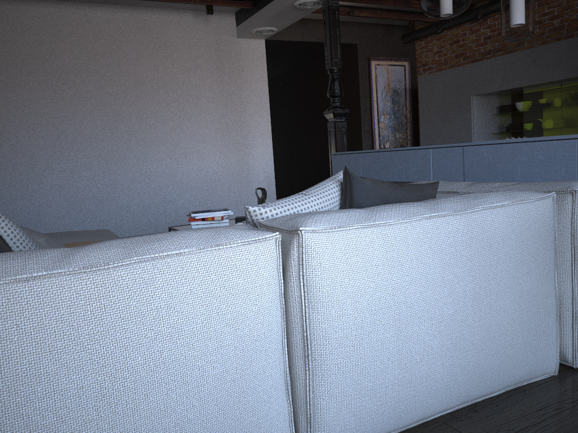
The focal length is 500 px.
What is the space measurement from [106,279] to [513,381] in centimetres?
136

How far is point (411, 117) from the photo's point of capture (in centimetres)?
790

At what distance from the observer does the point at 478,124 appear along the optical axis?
624cm

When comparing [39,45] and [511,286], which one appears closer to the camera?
[511,286]

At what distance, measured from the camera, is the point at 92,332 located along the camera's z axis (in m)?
1.02

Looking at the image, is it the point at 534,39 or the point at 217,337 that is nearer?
the point at 217,337

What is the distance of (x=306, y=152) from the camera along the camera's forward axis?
9115 millimetres

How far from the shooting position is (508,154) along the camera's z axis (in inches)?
121

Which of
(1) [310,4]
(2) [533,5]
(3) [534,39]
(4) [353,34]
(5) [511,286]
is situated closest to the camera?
(5) [511,286]

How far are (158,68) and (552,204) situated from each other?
17.6ft

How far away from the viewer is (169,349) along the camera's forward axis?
1087 mm

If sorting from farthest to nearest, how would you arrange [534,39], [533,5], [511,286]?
[534,39]
[533,5]
[511,286]

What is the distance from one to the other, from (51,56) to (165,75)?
1.28 meters

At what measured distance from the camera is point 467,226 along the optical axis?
1.52 m

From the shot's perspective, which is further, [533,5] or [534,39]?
[534,39]

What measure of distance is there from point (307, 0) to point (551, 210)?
4.13 m

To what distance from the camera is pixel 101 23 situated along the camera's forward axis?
578cm

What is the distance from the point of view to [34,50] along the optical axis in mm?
5493

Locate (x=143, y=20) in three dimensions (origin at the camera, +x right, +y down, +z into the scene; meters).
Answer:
(-1.74, -2.39, 5.99)

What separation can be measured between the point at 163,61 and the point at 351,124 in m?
3.03

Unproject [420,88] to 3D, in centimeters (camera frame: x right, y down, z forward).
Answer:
(182, -182, 691)

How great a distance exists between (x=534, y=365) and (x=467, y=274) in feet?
1.61

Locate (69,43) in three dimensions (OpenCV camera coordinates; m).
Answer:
(-2.48, -1.99, 5.64)
